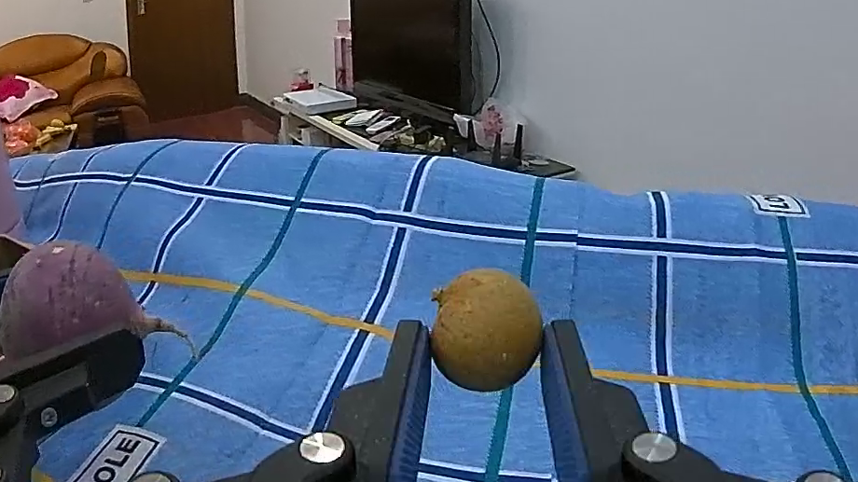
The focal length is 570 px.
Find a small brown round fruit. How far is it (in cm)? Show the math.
Location: (486, 328)
Opposite edges: (486, 268), (486, 392)
Apparent size = 392 - 268 = 124 px
True size ~ 2.6 cm
Distance from the camera = focal length * true size / apparent size = 570 * 2.6 / 124 = 12.0 cm
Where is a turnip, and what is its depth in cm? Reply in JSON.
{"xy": [63, 303], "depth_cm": 12.1}
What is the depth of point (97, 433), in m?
0.203
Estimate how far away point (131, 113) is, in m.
2.899
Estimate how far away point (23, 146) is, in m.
1.645
